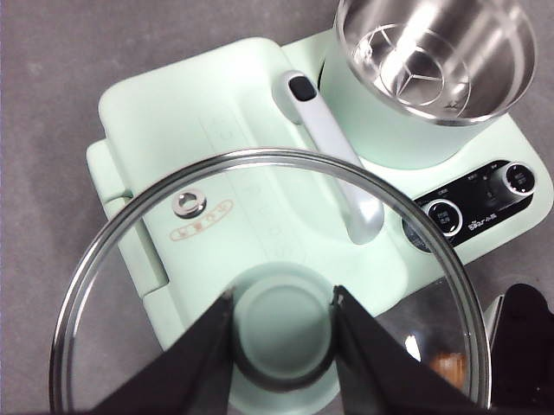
please estimate depth for the pot at <433, 82>
Use inches. Digits only. If something is missing from the image, reply 'NOT_FOUND'. 14
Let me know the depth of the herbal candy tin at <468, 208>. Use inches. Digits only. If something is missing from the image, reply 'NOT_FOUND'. NOT_FOUND
